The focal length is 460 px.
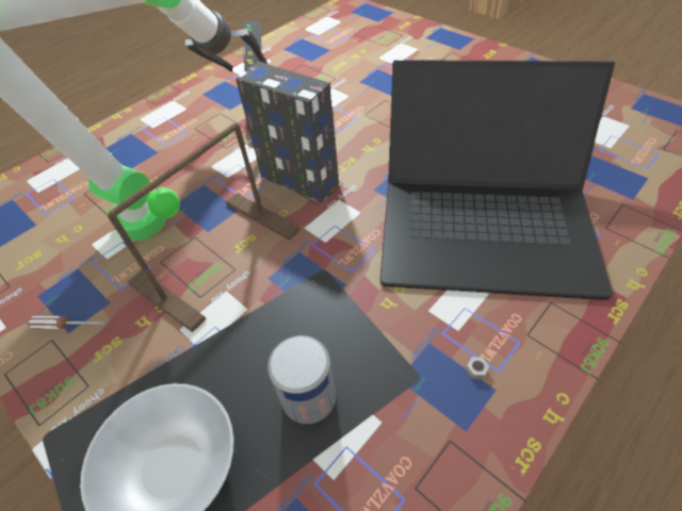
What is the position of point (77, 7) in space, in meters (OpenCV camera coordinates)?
(-0.338, -0.318, 0.600)

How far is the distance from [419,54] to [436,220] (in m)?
0.600

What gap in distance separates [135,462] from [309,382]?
0.259 metres

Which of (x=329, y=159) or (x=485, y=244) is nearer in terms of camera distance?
(x=485, y=244)

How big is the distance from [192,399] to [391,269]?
352 mm

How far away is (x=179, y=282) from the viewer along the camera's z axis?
2.546 ft

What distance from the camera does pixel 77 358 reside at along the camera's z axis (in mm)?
698

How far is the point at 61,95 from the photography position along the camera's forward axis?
235.8 cm

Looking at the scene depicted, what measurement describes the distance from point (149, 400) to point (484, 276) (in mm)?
516

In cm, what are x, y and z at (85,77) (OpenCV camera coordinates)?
(-134.1, -94.1, 245.8)

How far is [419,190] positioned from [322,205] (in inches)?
7.23

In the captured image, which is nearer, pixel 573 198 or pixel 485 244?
pixel 485 244

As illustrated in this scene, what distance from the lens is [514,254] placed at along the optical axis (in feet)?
2.470

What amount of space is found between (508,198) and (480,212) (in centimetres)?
6.5

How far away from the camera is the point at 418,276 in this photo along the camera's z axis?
0.738 meters

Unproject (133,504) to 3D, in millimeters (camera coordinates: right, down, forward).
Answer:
(-246, 297, 556)

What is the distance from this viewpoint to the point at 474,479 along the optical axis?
1.830ft

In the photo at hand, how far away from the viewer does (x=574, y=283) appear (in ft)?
2.331

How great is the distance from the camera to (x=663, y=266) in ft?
2.408

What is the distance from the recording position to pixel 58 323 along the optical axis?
2.361 feet
